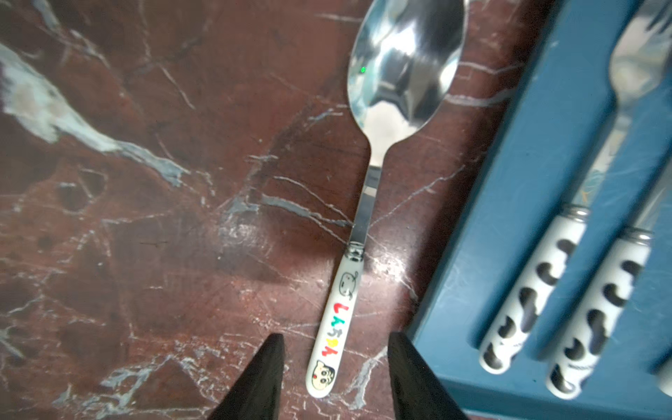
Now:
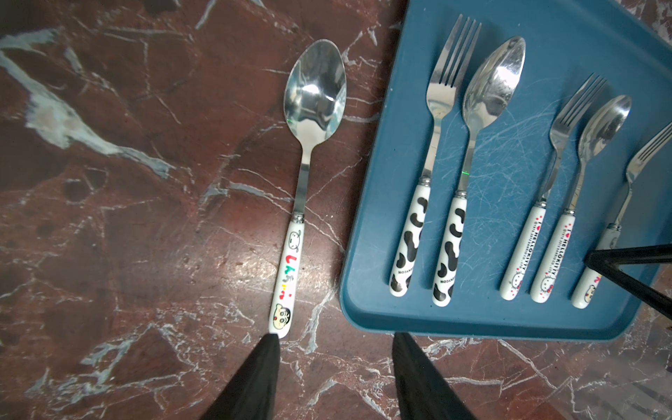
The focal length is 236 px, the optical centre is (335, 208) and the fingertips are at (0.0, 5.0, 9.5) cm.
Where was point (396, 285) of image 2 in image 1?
[493, 359]
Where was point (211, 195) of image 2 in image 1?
[237, 212]
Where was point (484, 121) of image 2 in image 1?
out of view
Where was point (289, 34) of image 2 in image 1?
out of view
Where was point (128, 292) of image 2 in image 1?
[143, 320]
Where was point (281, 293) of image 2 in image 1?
[325, 349]
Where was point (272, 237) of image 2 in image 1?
[316, 270]
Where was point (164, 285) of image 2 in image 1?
[182, 316]
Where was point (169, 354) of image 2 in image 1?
[191, 388]
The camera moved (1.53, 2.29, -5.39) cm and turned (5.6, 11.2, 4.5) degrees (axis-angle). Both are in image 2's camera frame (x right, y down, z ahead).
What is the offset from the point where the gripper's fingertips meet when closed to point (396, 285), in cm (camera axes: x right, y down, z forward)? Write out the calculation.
Same point in image 1: (493, 359)
Lens distortion: small
Corrected for the turn = (493, 359) rotated by (-5.6, -11.2, -4.5) degrees = (452, 364)
Parallax in y = 364 − 285 = 79 px
Pixels from centre = 364 − 208 = 156 px
Depth = (focal length × move down − pixels from centre × move ahead) / parallax = (236 × 2.29 − 156 × (-5.39)) / 79 = (540.44 − (-840.84)) / 79 = 1381.28 / 79 = 17.5 cm
Right of the camera ≈ 4.6 cm
Down from the camera ≈ 5.3 cm
Offset = (right, down, depth) − fingertips = (4.6, 5.3, 17.5) − (0.0, 5.0, 9.5) = (4.6, 0.3, 8.0) cm
Between the fingers? no
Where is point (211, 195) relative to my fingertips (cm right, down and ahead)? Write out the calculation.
Same point in image 1: (237, 212)
Lens distortion: small
Corrected for the turn = (237, 212) rotated by (-5.6, -11.2, -4.5) degrees = (178, 248)
Parallax in y = 248 − 195 = 53 px
Pixels from centre = 248 − 208 = 40 px
Depth = (focal length × move down − pixels from centre × move ahead) / parallax = (236 × 2.29 − 40 × (-5.39)) / 53 = (540.44 − (-215.6)) / 53 = 756.04 / 53 = 14.3 cm
Right of the camera = (x − centre x) × depth / focal length = (211 − 335) × 14.3 / 236 = -7.5 cm
Down from the camera = (y − centre y) × depth / focal length = (195 − 208) × 14.3 / 236 = -0.8 cm
Offset = (right, down, depth) − fingertips = (-7.5, -0.8, 14.3) − (0.0, 5.0, 9.5) = (-7.5, -5.8, 4.8) cm
Between the fingers? no
